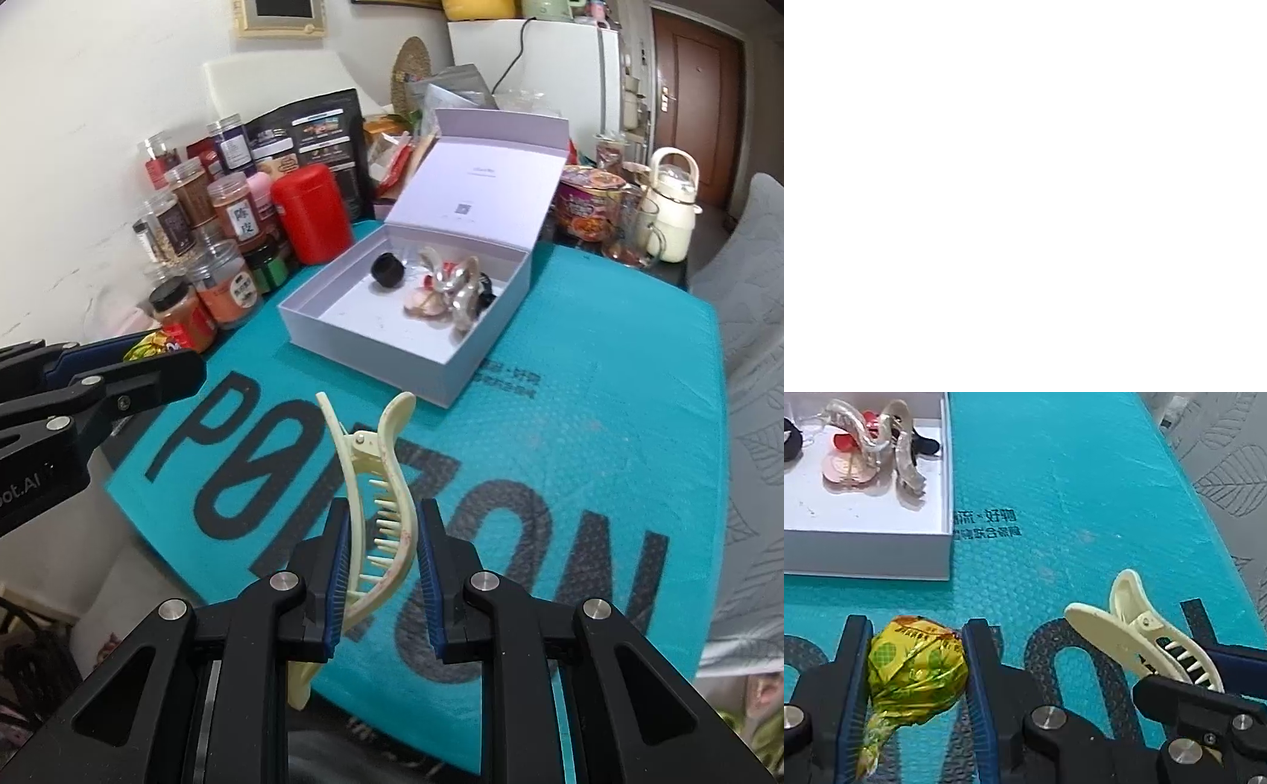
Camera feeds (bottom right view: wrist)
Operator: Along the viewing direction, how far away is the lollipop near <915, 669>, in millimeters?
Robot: The camera sees the lollipop near <915, 669> at a depth of 103 millimeters.
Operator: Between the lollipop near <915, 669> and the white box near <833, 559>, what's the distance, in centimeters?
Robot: distance from the lollipop near <915, 669> to the white box near <833, 559> is roughly 26.9 centimeters
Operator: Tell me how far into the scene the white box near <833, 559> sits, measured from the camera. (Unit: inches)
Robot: The distance from the camera to the white box near <833, 559> is 13.3 inches.
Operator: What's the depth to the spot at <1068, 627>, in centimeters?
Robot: The spot at <1068, 627> has a depth from the camera of 37.8 centimeters.
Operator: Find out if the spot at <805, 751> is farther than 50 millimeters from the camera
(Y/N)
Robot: Y
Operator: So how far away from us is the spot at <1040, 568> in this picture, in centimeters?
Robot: Relative to the camera, the spot at <1040, 568> sits at a depth of 40.5 centimeters.
